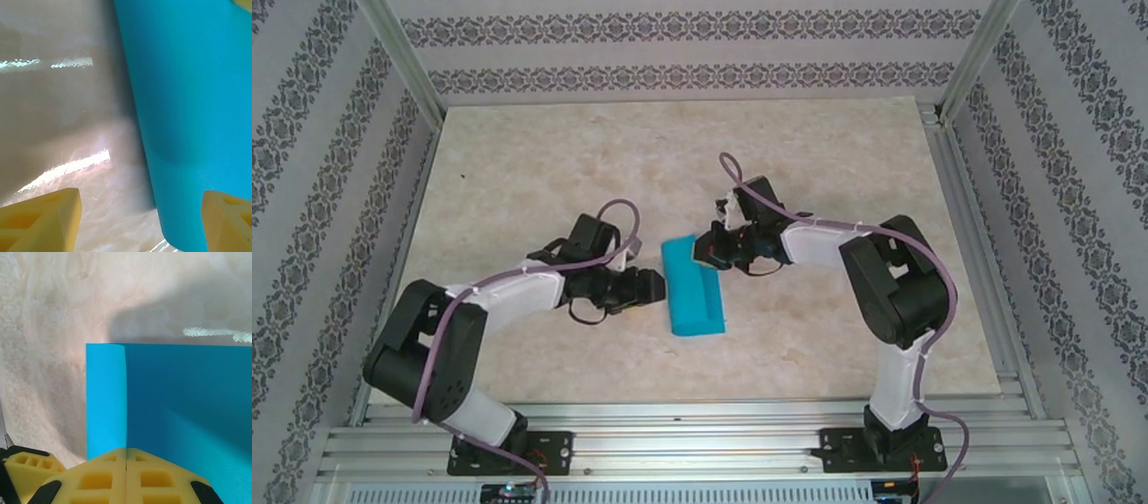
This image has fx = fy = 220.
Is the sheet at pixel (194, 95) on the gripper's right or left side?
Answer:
Right
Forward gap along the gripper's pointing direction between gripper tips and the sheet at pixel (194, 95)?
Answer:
Approx. 3cm
